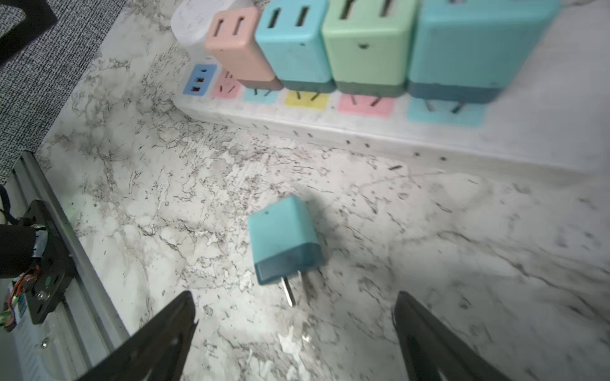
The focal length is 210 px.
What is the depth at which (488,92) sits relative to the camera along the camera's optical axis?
0.329 ft

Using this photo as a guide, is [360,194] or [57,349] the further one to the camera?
[57,349]

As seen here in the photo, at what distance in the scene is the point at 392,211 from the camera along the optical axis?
0.14 meters

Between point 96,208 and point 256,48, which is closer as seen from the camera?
point 256,48

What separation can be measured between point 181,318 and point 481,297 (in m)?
0.14

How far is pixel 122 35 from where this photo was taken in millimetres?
436

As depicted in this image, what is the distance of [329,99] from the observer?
144 millimetres

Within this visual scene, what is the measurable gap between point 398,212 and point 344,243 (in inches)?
1.58

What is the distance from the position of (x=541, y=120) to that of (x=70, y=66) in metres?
0.77

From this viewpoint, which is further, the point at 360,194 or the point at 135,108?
the point at 135,108

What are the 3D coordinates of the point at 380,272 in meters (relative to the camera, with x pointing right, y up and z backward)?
(0.052, -0.051, -0.132)

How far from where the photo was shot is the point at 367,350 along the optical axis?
0.12 m

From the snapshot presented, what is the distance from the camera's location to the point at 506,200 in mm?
117

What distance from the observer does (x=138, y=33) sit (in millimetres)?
401

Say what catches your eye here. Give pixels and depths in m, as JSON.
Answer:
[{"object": "teal plug", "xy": [293, 43], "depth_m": 0.116}]

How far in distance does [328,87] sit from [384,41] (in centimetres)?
4.8

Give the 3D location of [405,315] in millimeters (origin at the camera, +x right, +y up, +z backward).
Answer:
(45, -50, -88)

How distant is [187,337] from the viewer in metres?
0.09
